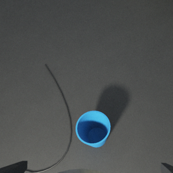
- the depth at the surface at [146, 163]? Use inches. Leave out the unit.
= 14.8
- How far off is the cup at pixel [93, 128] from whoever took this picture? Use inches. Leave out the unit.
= 16.9
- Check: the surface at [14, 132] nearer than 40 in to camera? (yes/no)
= Yes.
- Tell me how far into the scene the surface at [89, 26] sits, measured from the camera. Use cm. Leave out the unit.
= 61.5
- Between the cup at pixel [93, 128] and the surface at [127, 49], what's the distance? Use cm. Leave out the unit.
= 27.4
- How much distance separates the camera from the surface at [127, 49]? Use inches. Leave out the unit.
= 21.3
